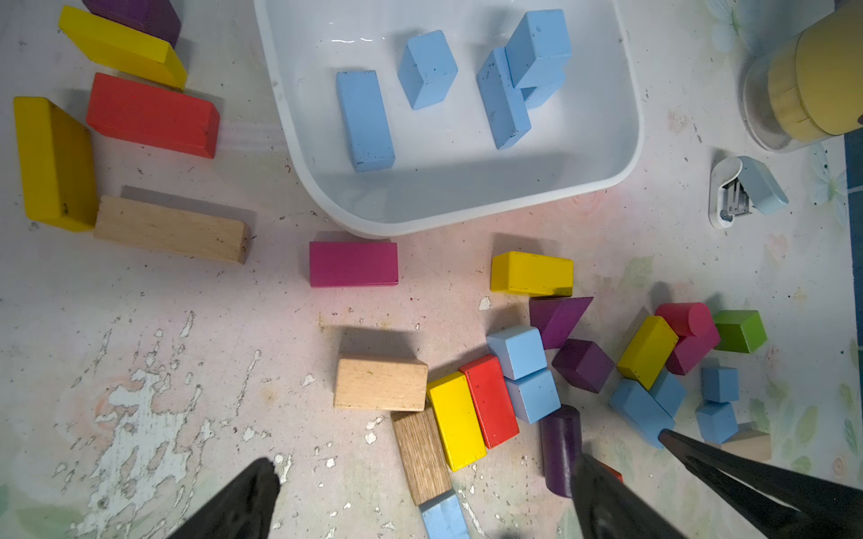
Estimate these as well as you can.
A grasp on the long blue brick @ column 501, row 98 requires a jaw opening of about 3.0cm.
